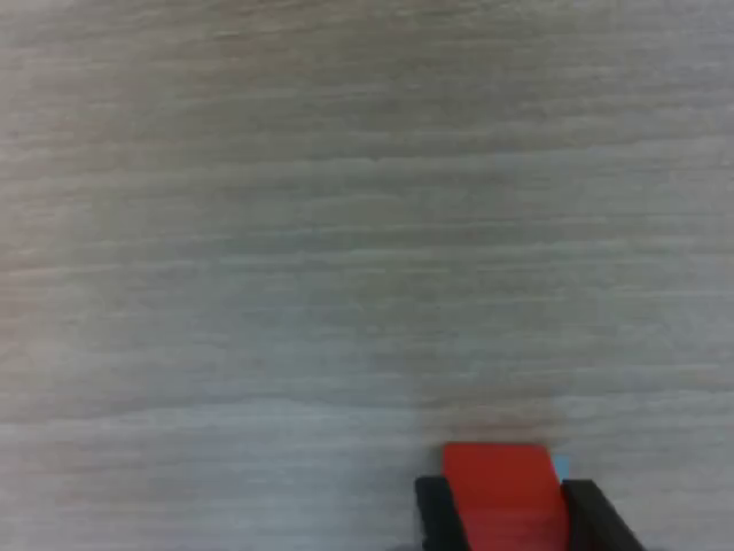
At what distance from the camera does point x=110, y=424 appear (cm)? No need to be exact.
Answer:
About 18 cm
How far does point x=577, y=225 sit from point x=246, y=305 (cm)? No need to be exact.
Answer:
About 8 cm
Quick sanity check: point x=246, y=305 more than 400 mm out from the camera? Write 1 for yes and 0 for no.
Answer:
0
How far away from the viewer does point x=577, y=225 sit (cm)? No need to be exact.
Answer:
About 16 cm
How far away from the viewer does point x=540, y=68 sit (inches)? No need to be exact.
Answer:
About 6 in
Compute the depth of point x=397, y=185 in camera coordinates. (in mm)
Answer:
About 156 mm
